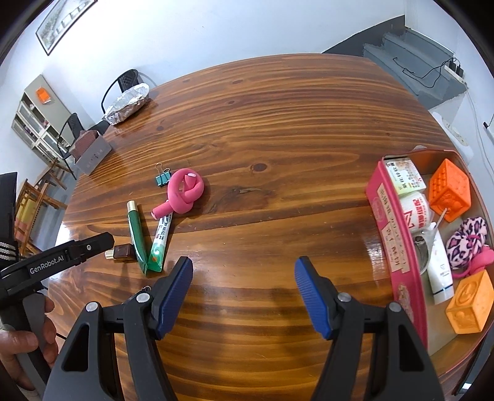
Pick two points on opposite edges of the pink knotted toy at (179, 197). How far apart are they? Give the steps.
True size ≈ 3.8 cm
Endpoints: (167, 190), (193, 205)
Size in the image = √((193 - 167)² + (205 - 190)²) = 30 px
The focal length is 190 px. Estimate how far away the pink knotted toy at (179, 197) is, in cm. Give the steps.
Depth = focal length · true size / size in the image = 190 · 3.8 / 30 = 24.1 cm
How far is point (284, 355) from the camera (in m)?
0.142
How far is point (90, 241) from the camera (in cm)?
13.7
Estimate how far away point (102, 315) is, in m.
0.061
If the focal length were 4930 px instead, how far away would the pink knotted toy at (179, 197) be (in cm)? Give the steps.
Depth = focal length · true size / size in the image = 4930 · 3.8 / 30 = 624.5 cm
